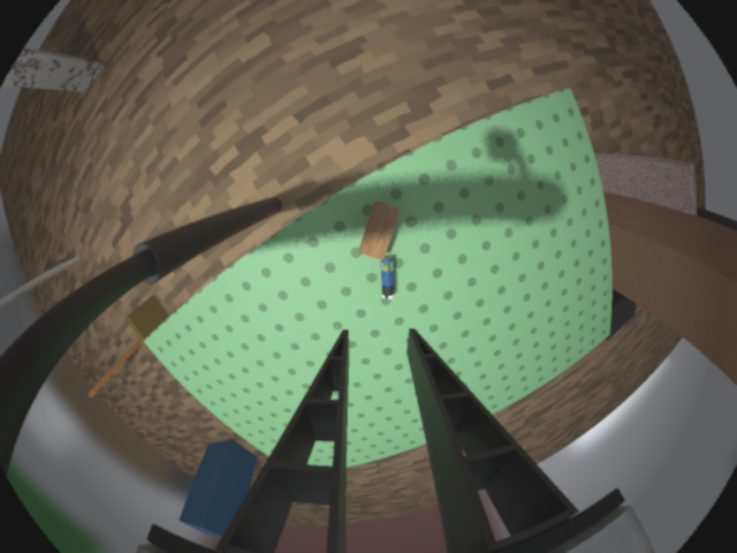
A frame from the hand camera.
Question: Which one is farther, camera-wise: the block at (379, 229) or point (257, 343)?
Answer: point (257, 343)

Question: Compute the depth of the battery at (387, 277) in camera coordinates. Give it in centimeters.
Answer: 41.0 cm

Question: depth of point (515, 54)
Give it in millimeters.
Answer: 910 mm

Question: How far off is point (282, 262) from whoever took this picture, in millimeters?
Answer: 416 mm

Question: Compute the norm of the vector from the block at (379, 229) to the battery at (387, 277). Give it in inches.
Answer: 3.2 in

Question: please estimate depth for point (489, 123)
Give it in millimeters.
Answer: 337 mm

